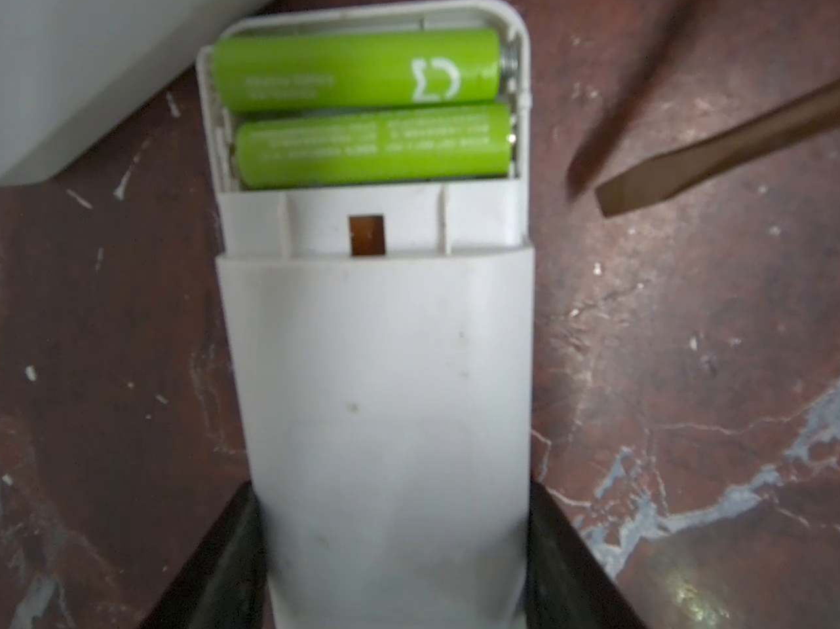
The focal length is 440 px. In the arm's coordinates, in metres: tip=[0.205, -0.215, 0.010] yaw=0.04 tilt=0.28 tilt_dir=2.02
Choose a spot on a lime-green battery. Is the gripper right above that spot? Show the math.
Lime-green battery: pixel (383, 146)
Spot straight below the gripper: (397, 513)
Error right in the image ≈ 0.000 m
Error up in the image ≈ 0.070 m
Image right, in the arm's axes = (cos(yaw), sin(yaw)) = (cos(0.04), sin(0.04)) = (0.999, 0.040)
Image up, in the arm's axes = (-sin(yaw), cos(yaw)) = (-0.040, 0.999)
Move = error right * image right + error up * image up = 0.000 * (0.999, 0.040) + 0.070 * (-0.040, 0.999) = (-0.003, 0.070) m
Goal = tip + move = (0.205, -0.215) + (-0.003, 0.070) = (0.202, -0.145) m
Length of the move = sqrt((-0.003)^2 + 0.070^2) = 0.070 m
Lined up (within 0.02 m)? 0.070 >= 0.02, so no
